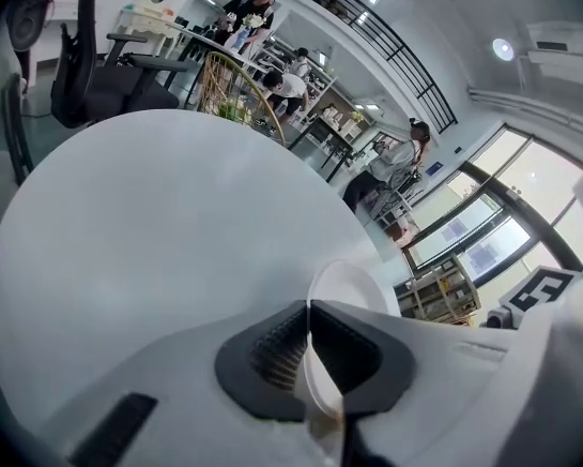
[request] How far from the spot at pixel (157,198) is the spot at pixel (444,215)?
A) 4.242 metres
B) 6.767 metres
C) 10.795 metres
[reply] A
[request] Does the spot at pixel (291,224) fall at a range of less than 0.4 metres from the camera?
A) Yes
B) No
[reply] A
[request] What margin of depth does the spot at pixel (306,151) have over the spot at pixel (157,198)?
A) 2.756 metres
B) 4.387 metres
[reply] A
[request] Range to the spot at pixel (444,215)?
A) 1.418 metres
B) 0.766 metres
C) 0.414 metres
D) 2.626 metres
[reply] D
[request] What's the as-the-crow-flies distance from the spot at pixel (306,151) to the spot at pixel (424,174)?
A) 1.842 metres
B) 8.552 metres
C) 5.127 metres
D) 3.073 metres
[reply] D
